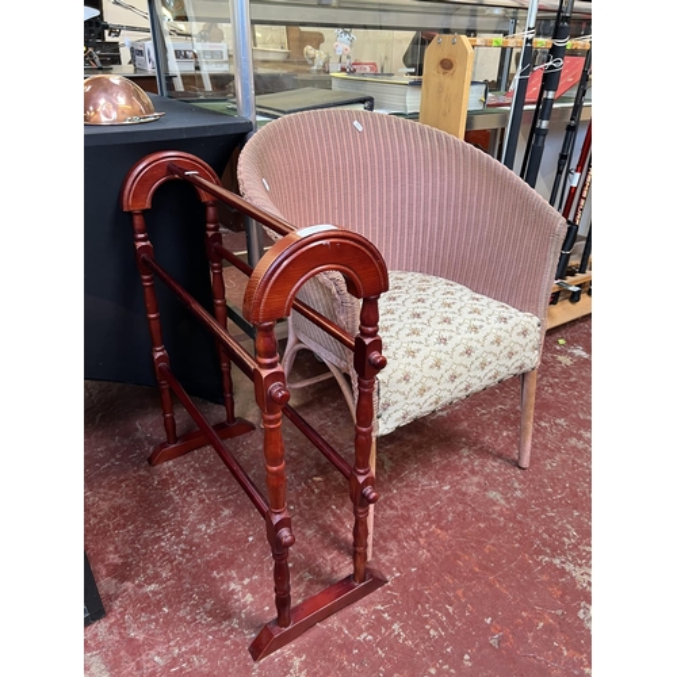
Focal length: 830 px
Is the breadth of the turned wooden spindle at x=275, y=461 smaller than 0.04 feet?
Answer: No
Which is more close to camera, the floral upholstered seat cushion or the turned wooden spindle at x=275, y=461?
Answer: The turned wooden spindle
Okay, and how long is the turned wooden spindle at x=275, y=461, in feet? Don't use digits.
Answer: Two feet
